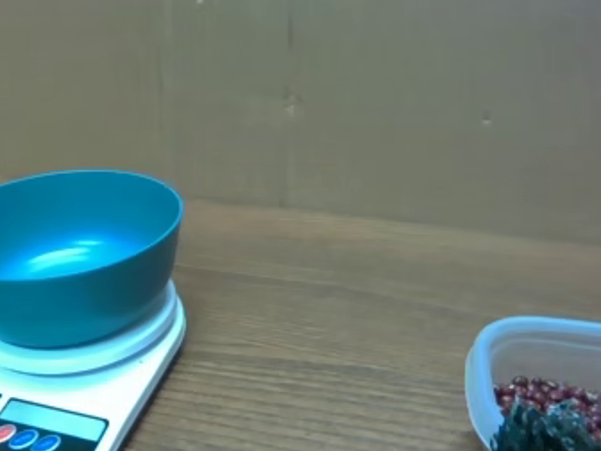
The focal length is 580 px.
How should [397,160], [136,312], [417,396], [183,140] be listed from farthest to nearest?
[183,140] > [397,160] > [417,396] > [136,312]

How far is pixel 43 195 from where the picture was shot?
432 millimetres

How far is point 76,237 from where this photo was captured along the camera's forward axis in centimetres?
44.5

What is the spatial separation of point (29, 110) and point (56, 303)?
0.46 meters

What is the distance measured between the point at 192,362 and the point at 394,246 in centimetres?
25.4

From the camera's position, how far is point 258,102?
619mm

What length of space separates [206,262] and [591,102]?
1.225 feet

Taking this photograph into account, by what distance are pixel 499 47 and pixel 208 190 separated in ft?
1.09

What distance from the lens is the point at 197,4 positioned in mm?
590

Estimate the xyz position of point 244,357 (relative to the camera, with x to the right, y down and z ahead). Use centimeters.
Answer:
(-4.1, 9.3, 41.1)

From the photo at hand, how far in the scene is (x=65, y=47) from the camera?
63.9 cm

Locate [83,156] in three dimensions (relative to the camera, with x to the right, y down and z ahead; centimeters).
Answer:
(-26.9, -8.6, 68.9)

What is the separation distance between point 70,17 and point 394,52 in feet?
1.17

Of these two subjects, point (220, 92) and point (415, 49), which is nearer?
point (415, 49)

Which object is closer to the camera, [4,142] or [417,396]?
[417,396]

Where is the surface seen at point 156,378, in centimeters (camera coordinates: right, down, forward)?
(-9.2, 9.8, 36.2)

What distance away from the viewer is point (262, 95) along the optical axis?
2.015 ft

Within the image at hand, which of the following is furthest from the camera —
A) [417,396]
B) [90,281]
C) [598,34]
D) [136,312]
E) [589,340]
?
[598,34]

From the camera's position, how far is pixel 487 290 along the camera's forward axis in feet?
1.69

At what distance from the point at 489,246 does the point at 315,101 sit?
0.728 ft

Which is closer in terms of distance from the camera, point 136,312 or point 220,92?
point 136,312

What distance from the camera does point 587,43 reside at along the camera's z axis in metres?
0.54

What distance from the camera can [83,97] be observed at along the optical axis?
658mm
